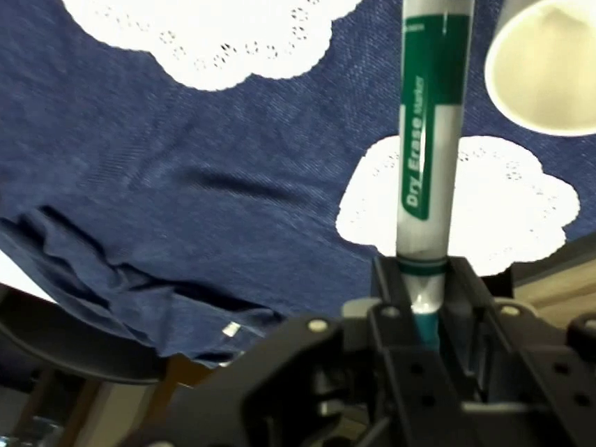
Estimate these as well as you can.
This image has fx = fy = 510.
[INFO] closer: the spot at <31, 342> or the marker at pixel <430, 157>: marker at pixel <430, 157>
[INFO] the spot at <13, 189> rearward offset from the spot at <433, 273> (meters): 0.538
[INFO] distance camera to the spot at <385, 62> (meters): 0.386
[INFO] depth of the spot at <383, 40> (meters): 0.370
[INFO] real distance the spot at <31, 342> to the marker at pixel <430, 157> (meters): 1.475
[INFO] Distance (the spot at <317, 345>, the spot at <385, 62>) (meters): 0.318
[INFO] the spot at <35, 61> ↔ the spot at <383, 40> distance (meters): 0.325
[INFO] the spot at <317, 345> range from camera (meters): 0.112
